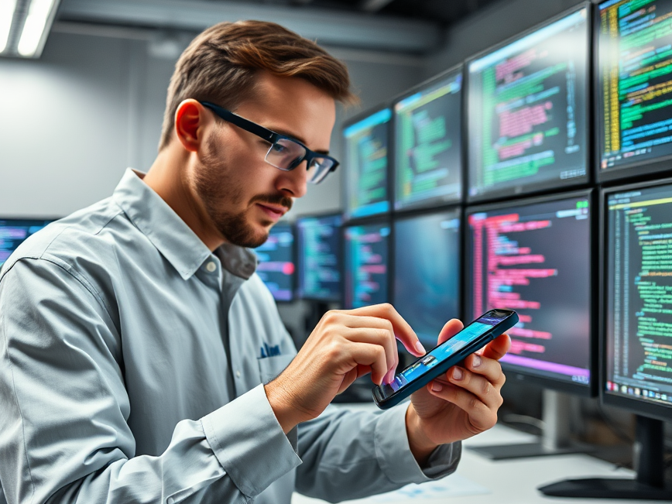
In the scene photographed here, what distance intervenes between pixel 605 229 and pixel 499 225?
1.02ft

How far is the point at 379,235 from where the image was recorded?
2000 mm

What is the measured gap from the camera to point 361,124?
2.16m

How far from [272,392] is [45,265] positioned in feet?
1.07

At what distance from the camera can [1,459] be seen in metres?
0.75

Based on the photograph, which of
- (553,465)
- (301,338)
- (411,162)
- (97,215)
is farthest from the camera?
(301,338)

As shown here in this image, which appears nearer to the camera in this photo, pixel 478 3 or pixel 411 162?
pixel 411 162

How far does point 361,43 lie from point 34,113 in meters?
1.98

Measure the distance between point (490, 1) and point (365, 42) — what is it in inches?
29.9

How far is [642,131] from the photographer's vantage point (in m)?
1.07

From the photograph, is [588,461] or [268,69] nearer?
[268,69]

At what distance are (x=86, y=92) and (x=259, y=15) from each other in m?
1.16

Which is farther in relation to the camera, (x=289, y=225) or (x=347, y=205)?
(x=289, y=225)

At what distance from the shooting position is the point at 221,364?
3.36 ft

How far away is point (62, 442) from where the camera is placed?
732mm

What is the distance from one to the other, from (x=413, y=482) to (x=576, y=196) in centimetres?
58

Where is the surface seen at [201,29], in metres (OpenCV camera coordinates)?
(-0.79, -1.31, 3.94)

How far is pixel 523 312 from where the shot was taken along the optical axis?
1351 mm

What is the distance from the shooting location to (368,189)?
6.85 feet

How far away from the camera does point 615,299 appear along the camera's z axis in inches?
43.9

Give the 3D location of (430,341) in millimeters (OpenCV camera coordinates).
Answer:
(239, 226, 1682)

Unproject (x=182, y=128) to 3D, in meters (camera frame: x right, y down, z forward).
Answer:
(-0.24, -0.19, 1.05)

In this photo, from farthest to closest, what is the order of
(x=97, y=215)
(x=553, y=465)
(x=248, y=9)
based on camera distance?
(x=248, y=9)
(x=553, y=465)
(x=97, y=215)
